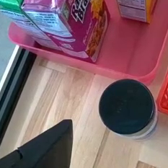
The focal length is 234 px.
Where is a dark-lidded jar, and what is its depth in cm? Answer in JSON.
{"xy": [127, 108], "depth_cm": 18.3}
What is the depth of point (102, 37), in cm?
32.0
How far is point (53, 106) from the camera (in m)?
0.324
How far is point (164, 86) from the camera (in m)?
0.236
